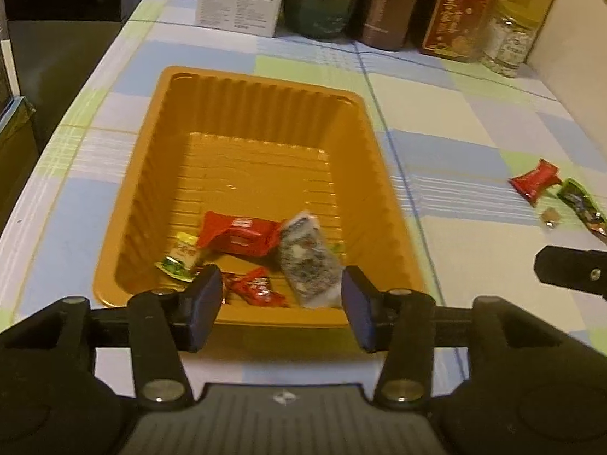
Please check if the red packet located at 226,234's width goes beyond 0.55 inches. yes
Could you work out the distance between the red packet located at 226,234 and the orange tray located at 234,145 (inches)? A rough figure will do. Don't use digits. six inches
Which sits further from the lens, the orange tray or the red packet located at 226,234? the orange tray
